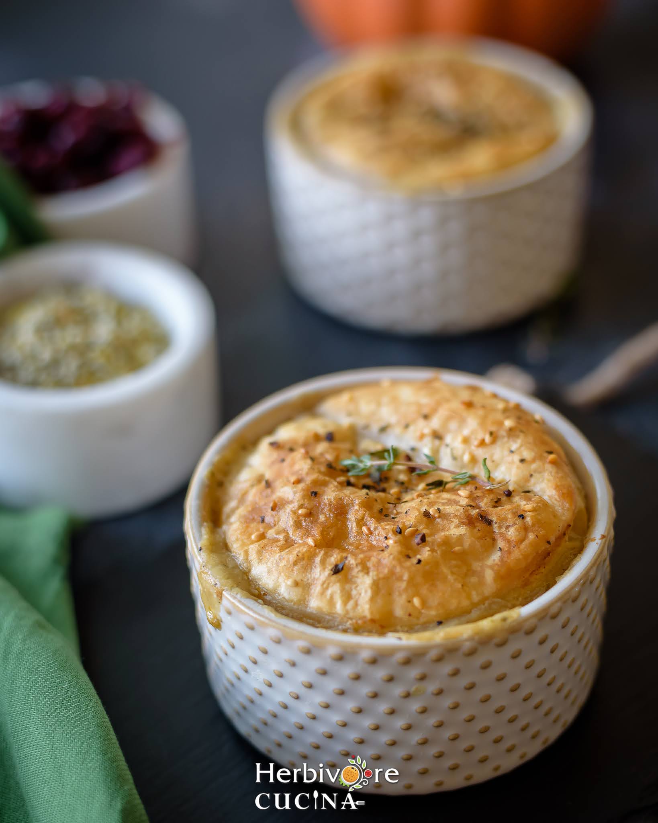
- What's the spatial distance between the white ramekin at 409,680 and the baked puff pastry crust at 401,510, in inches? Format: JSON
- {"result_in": 1.7}
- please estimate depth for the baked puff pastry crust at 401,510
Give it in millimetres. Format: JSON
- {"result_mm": 367}
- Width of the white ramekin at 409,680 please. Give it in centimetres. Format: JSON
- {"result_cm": 9.8}
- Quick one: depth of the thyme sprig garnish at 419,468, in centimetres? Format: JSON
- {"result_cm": 38.2}
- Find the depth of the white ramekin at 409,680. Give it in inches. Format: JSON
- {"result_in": 13.5}
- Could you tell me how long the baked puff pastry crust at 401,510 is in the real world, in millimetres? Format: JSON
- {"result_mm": 88}
